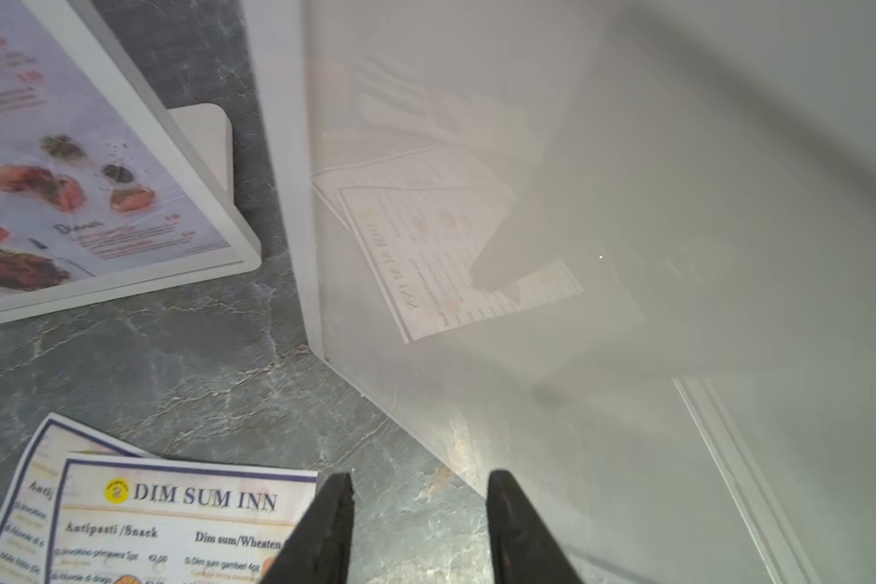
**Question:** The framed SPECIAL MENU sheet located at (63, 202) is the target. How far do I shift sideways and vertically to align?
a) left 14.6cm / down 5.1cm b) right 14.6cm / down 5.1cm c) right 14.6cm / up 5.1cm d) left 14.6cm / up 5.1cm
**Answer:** d

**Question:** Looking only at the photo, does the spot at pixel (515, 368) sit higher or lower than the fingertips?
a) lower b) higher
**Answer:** b

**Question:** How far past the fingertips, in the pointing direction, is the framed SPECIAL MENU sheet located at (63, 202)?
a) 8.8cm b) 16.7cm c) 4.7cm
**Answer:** a

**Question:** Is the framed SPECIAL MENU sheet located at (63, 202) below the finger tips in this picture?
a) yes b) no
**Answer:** b

